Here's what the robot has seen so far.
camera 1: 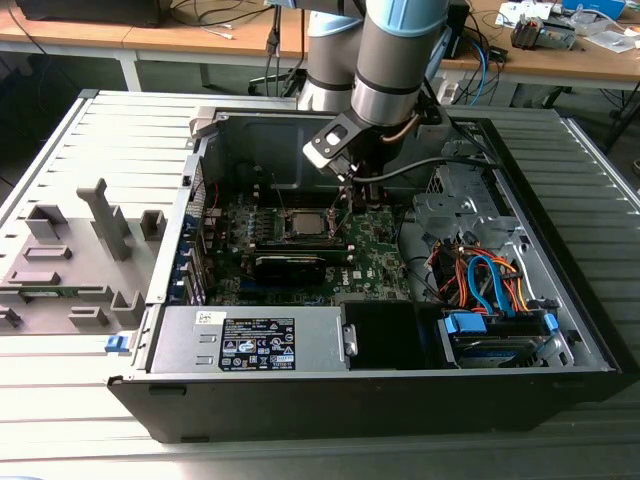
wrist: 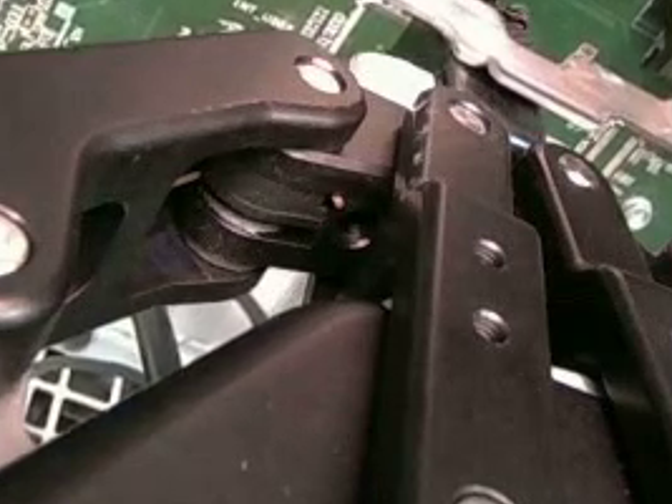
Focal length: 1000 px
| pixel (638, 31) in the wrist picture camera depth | 195 mm |
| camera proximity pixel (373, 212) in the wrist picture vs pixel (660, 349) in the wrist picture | pixel (660, 349) in the wrist picture |
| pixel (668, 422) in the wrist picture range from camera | 84 mm |
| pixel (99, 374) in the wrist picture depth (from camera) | 246 mm |
